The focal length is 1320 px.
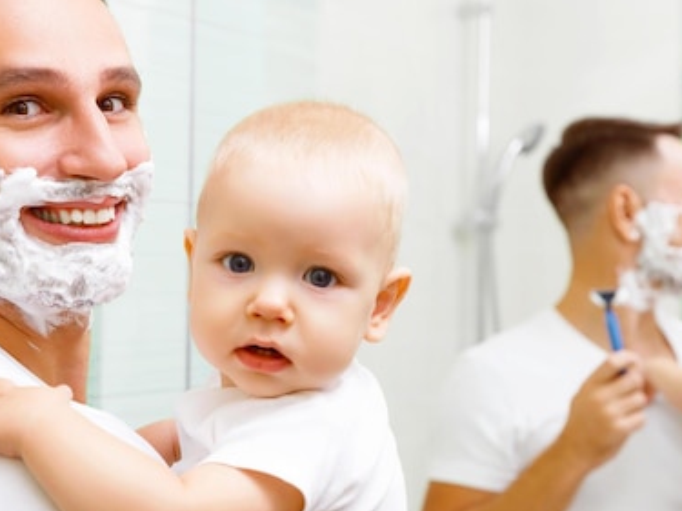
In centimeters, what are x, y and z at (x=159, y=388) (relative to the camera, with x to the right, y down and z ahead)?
(-20, 15, 145)

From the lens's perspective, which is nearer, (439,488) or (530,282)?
(439,488)

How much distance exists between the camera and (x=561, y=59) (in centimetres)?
255

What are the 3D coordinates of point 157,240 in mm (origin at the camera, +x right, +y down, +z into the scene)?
(-203, -16, 1456)

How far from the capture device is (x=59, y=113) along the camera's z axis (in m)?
0.92

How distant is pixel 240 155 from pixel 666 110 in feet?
5.43

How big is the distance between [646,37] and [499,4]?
282 millimetres

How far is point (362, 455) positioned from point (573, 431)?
0.88 meters

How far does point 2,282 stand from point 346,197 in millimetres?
247

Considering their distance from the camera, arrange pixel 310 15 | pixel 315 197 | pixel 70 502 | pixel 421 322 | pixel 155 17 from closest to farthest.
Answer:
pixel 70 502, pixel 315 197, pixel 155 17, pixel 310 15, pixel 421 322

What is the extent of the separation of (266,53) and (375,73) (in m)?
0.42

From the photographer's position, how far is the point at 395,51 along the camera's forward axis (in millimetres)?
2162

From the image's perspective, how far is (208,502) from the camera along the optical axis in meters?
0.82

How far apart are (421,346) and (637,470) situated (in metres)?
0.51

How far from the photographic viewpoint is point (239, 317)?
929 mm

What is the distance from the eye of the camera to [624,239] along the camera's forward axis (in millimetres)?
1909

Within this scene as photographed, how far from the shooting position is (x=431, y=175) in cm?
229

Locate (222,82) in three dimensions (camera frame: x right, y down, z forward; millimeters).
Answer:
(-141, -205, 1572)

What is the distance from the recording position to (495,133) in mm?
2502

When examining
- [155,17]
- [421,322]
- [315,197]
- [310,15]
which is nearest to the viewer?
[315,197]

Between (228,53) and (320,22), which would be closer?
(228,53)

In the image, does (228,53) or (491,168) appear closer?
(228,53)

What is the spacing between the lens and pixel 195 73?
1518mm
